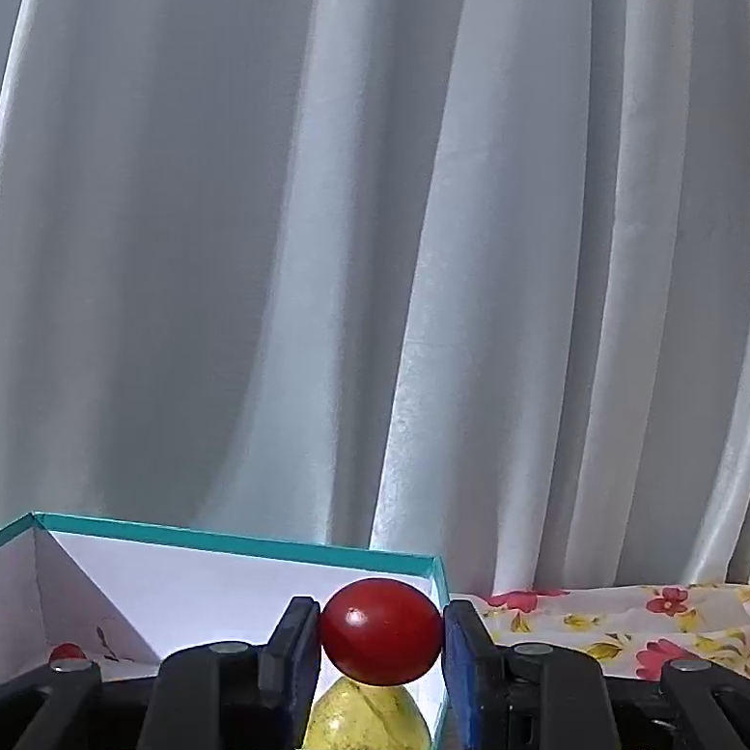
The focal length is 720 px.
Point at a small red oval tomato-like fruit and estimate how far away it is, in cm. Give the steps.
Position in the image: (380, 632)
Opposite edges: (381, 577), (381, 685)
Size in the image = 685 - 577 = 108 px
Physical size ≈ 2.1 cm
Depth = focal length * physical size / size in the image = 720 * 2.1 / 108 = 14.0 cm
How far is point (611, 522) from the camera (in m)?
0.65
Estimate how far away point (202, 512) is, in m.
0.58
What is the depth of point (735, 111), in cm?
56.8
